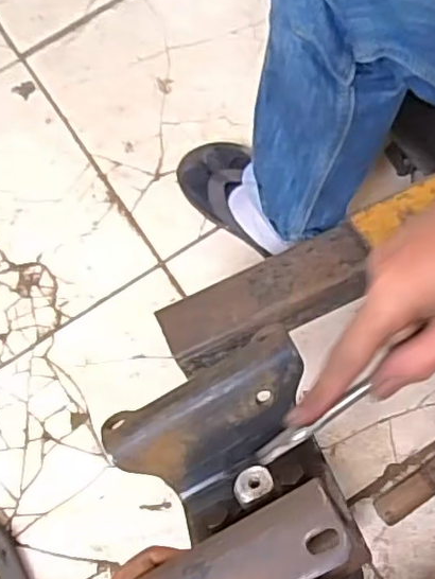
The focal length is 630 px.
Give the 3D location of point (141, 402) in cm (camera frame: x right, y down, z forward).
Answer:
(-9.6, 15.1, 82.5)

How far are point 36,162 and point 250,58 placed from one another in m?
0.34

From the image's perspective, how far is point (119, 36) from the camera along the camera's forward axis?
1085mm

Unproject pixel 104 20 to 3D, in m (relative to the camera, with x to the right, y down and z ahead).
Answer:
(-0.157, -0.371, 1.108)

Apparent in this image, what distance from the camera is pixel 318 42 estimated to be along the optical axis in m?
0.51

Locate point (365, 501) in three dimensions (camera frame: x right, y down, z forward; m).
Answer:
(0.177, 0.253, 0.711)

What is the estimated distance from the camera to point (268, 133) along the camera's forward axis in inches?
25.54

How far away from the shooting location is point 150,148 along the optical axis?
0.99m

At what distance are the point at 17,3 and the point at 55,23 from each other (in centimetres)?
6.8

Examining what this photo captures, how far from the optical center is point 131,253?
92.1 cm

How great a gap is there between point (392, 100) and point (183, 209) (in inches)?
16.68

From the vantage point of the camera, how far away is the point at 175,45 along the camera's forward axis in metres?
1.07

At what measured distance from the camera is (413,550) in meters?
0.68

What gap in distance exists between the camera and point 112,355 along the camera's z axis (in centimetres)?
85.7

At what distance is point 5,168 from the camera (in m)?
1.01
